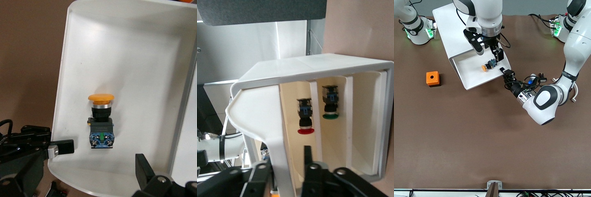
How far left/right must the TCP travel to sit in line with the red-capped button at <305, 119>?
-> right by 18 mm
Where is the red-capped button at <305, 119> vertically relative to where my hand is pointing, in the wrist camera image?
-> up by 4 mm
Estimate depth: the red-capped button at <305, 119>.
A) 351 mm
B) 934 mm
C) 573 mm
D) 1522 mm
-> A) 351 mm
